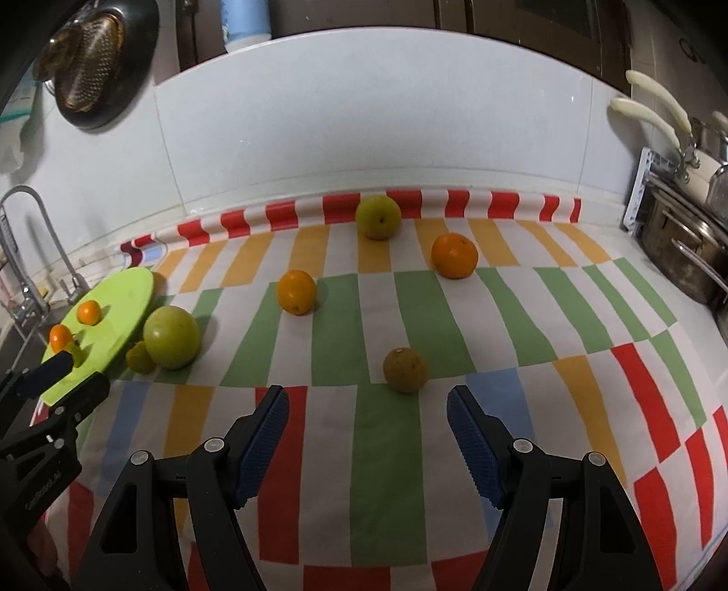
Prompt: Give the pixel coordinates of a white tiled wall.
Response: column 364, row 137

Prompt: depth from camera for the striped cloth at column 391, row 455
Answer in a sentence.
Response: The depth of the striped cloth at column 391, row 455 is 13.9 cm.

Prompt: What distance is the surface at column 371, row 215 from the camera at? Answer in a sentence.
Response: The surface at column 371, row 215 appears at a camera distance of 27.5 cm.

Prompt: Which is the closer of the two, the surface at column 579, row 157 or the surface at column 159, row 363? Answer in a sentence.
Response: The nearer to the camera, of the surface at column 579, row 157 and the surface at column 159, row 363, is the surface at column 159, row 363.

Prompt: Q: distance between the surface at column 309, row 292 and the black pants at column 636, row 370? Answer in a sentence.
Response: I'd need a view that shows the black pants, and this one doesn't.

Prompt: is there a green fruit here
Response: Yes

